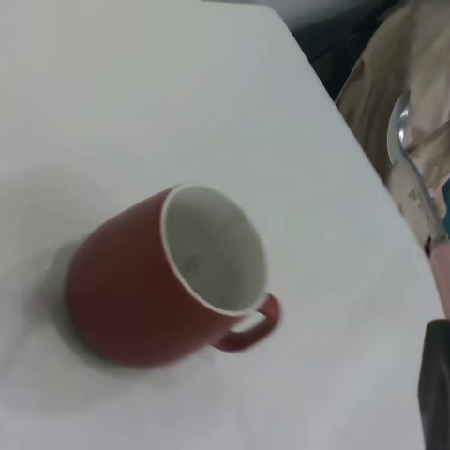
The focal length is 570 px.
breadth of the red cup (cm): 11
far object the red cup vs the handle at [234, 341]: handle
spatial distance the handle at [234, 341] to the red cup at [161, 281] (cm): 11
